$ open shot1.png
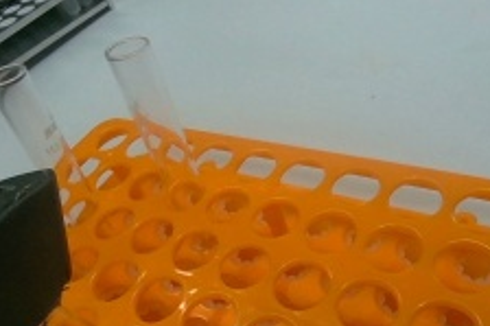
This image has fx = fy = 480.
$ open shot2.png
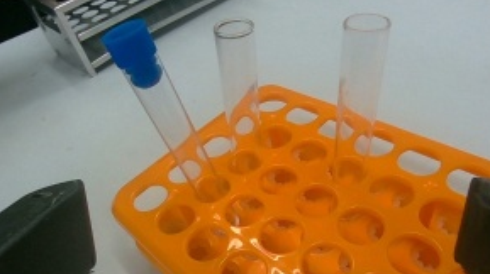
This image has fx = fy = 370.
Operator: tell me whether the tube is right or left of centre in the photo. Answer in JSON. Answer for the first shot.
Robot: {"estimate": "left"}
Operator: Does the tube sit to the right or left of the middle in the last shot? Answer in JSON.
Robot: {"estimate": "right"}
